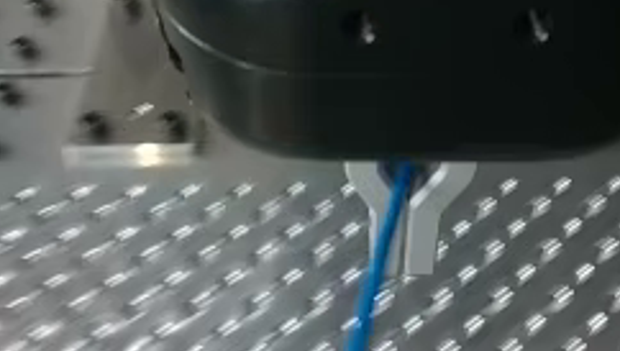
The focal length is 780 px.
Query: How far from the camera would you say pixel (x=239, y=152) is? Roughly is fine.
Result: 31 cm
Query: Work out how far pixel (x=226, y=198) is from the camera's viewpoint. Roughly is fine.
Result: 29 cm
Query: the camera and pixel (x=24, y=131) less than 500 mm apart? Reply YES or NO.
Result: YES
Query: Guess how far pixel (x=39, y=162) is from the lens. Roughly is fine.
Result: 31 cm
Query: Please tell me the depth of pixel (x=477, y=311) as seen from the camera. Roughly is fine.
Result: 25 cm
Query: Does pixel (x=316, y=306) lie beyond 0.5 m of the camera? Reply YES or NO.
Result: NO
